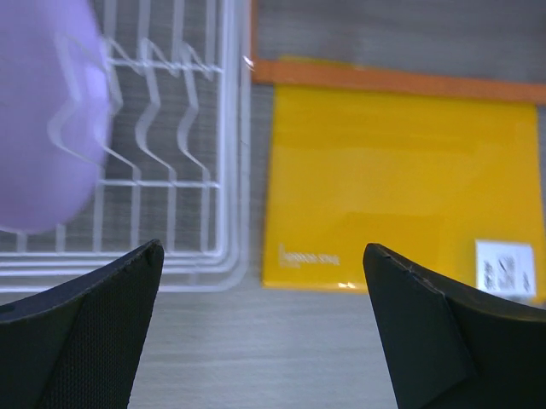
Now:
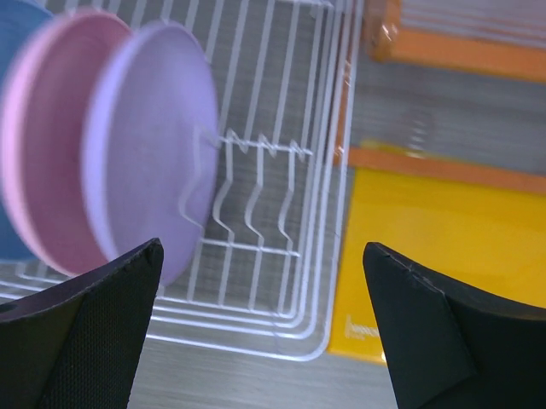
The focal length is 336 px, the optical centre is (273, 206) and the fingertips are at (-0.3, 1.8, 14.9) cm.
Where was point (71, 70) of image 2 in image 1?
out of view
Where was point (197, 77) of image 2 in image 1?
out of view
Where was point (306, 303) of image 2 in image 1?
[232, 238]
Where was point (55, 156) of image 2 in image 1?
out of view
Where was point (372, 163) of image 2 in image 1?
[291, 77]
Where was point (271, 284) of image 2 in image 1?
[192, 223]
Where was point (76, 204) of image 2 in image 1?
out of view
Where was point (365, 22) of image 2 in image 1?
out of view
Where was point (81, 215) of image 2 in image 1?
out of view
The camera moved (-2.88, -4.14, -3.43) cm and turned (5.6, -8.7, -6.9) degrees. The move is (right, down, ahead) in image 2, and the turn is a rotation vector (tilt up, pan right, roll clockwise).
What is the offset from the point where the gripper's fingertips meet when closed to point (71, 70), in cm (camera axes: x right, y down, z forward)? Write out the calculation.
In image 1: out of view, so can't triangulate
Estimated depth ≈ 21.6 cm
Right of the camera ≈ -13.2 cm
Down from the camera ≈ -8.9 cm
Offset = (right, down, depth) − fingertips = (-13.2, -8.9, 21.6) − (-0.3, 1.8, 14.9) = (-12.9, -10.7, 6.7) cm
Between the fingers? no
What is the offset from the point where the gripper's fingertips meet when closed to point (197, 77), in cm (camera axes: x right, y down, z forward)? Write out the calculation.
In image 1: out of view, so can't triangulate
Estimated depth ≈ 30.2 cm
Right of the camera = (x − centre x) × depth ÷ focal length = (197 − 273) × 30.2 ÷ 336 = -6.8 cm
Down from the camera = (y − centre y) × depth ÷ focal length = (77 − 206) × 30.2 ÷ 336 = -11.6 cm
Offset = (right, down, depth) − fingertips = (-6.8, -11.6, 30.2) − (-0.3, 1.8, 14.9) = (-6.5, -13.4, 15.3) cm
Between the fingers? no
